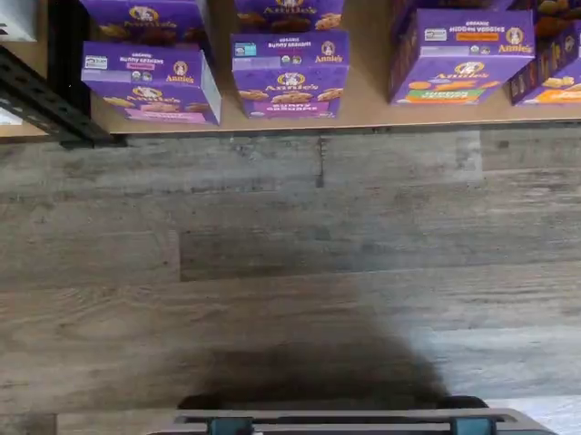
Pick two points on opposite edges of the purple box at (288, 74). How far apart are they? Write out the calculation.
Physical size ≈ 13.7 cm
Edges: (233, 74), (347, 74)
Size in pixels = 347 - 233 = 114 px
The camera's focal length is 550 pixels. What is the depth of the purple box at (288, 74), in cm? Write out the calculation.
Depth = focal length × physical size / size in pixels = 550 × 13.7 / 114 = 66.1 cm
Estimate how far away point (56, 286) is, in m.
0.883
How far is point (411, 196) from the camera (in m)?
0.901
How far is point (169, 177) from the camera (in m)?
0.902
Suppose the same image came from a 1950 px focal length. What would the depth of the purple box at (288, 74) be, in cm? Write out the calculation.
Depth = focal length × physical size / size in pixels = 1950 × 13.7 / 114 = 234.3 cm
